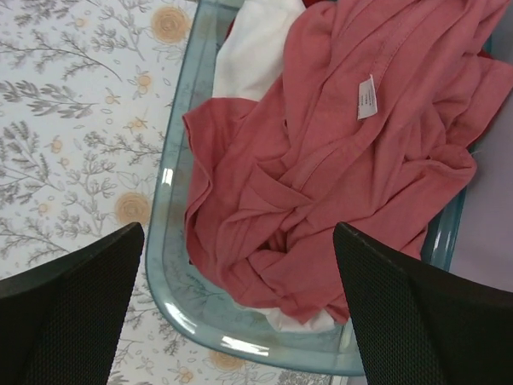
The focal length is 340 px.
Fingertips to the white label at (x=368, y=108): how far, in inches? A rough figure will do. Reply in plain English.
From the fingertips, the distance to the white label at (x=368, y=108) comes to 6 inches.

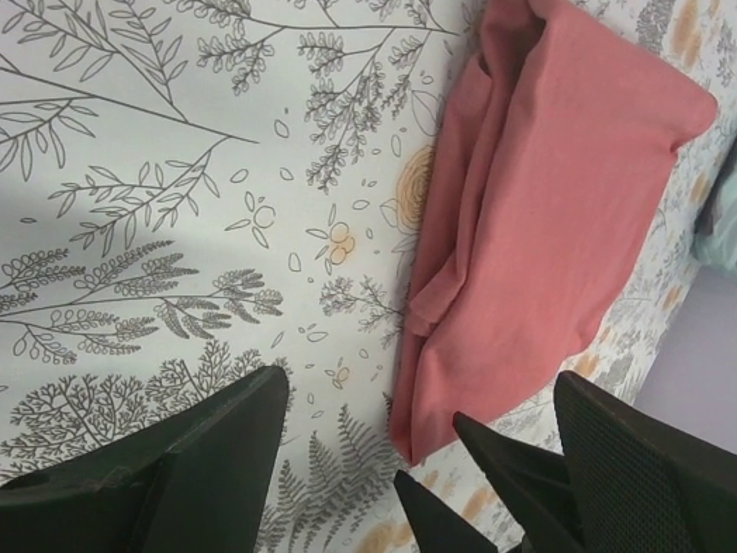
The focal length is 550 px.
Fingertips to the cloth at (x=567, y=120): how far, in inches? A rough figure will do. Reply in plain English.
From the fingertips, the distance to the cloth at (x=567, y=120) comes to 7 inches.

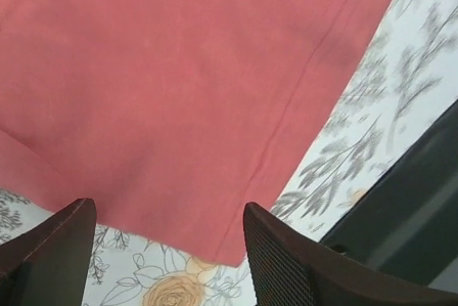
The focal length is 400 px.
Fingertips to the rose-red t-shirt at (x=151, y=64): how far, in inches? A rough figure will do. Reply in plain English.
From the fingertips, the distance to the rose-red t-shirt at (x=151, y=64) comes to 3 inches.

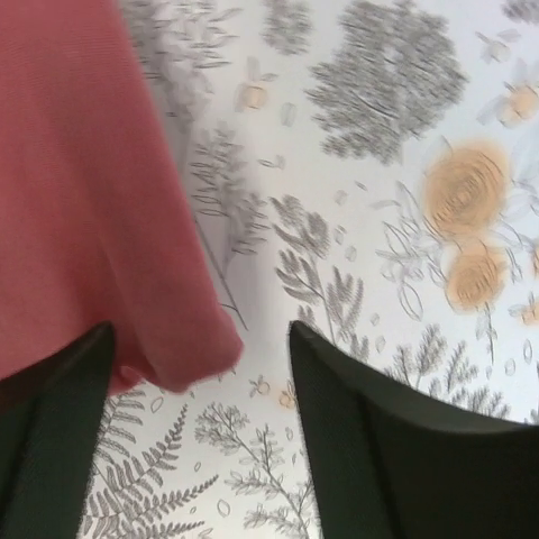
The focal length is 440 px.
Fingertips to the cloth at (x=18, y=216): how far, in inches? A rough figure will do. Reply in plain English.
From the fingertips, the distance to the cloth at (x=18, y=216) comes to 3 inches.

